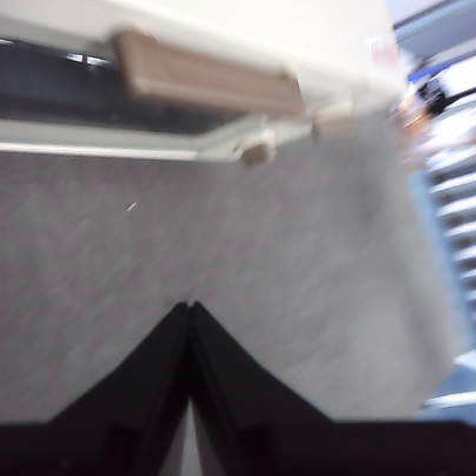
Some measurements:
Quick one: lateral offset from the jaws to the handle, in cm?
0.7 cm to the right.
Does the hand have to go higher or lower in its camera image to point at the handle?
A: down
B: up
B
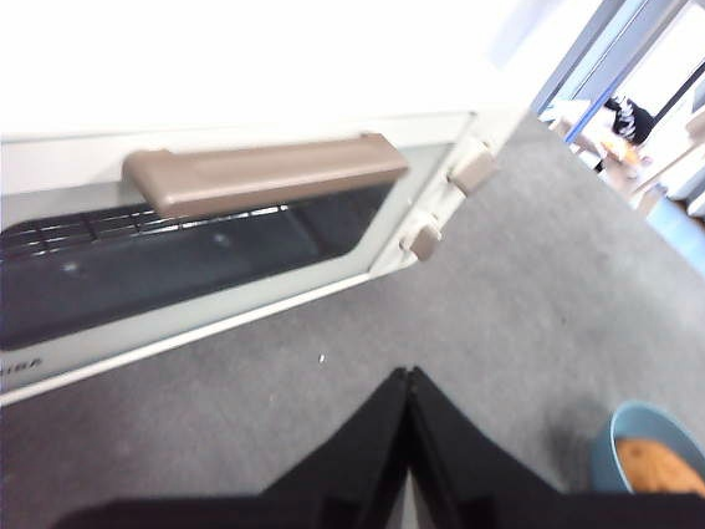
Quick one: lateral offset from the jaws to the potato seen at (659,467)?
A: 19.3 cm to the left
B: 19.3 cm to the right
B
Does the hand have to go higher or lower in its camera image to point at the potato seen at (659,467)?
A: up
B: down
B
